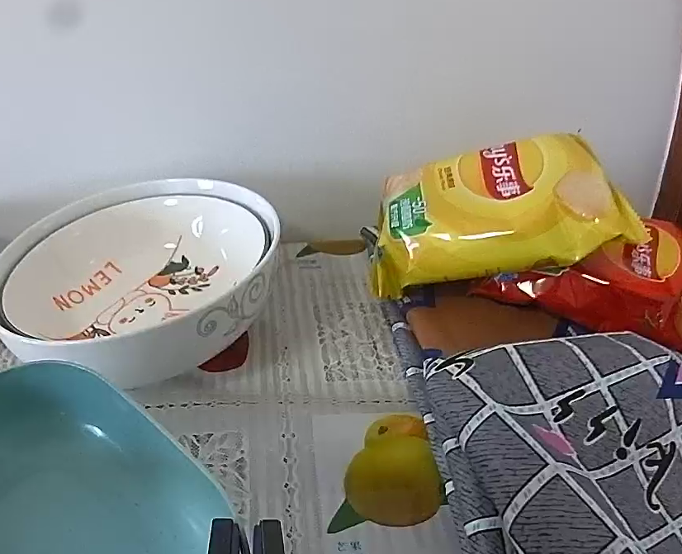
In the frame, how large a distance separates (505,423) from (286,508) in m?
0.11

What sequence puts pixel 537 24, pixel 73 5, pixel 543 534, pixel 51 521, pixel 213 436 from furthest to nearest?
pixel 537 24 > pixel 73 5 > pixel 213 436 > pixel 543 534 > pixel 51 521

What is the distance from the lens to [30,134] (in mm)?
356

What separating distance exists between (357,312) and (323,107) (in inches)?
6.73

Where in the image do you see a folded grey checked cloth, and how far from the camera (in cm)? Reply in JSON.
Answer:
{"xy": [632, 455], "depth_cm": 22.2}

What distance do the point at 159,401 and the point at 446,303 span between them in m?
0.20

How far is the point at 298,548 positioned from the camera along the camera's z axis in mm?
210

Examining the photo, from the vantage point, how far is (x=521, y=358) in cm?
26.0

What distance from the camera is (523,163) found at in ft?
1.08

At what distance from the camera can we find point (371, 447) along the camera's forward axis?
255 mm

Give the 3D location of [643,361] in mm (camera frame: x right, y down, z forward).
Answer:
(178, 36, 257)

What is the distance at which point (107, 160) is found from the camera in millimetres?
384

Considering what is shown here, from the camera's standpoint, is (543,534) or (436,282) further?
(436,282)

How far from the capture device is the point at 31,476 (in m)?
0.14

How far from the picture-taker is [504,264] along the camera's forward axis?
1.037 ft

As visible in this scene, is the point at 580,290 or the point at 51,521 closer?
the point at 51,521

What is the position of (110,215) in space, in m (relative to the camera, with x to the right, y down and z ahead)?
(-0.176, -0.055, 0.369)
